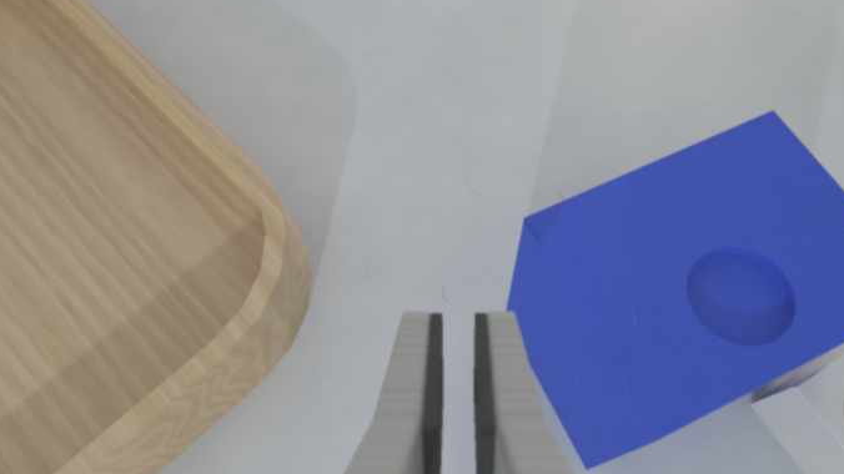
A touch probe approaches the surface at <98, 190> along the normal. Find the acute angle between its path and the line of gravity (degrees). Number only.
0
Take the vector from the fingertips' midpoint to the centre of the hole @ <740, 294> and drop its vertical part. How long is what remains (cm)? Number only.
7.0
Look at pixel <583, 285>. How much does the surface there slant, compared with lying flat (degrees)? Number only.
0
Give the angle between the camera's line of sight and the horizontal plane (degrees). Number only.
63
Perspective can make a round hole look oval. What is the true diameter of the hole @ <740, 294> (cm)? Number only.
2.5
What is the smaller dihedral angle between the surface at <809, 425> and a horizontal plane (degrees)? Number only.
90
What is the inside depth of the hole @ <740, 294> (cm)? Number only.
0.3
